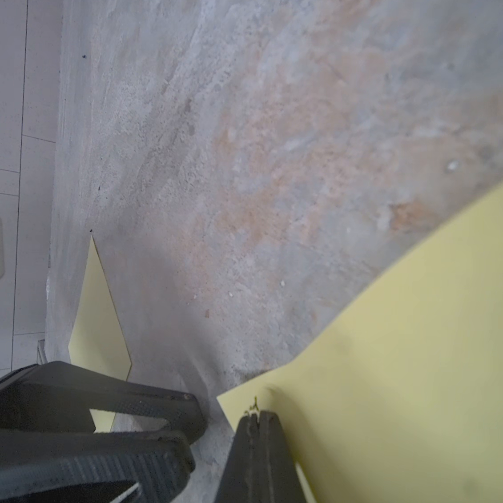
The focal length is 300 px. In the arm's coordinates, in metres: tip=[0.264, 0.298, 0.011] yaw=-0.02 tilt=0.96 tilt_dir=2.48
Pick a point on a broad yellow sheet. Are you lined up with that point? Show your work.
Broad yellow sheet: at (97, 341)
Where the gripper would land if lowered straight down: (271, 422)
Error right in the image: about -0.214 m
Error up in the image: about -0.010 m, ignoring height (the point only appears above the landing spot because of the viewpoint)
Image right, in the arm's axes = (cos(yaw), sin(yaw)) = (cos(-0.02), sin(-0.02)) = (1.000, -0.020)
Image up, in the arm's axes = (-sin(yaw), cos(yaw)) = (0.020, 1.000)
Move = error right * image right + error up * image up = -0.214 * (1.000, -0.020) + (-0.010) * (0.020, 1.000) = (-0.214, -0.006) m
Goal = tip + move = (0.264, 0.298) + (-0.214, -0.006) = (0.050, 0.292) m
Length of the move = sqrt((-0.214)^2 + (-0.006)^2) = 0.214 m
Lined up (within 0.02 m)? 0.214 >= 0.02, so no
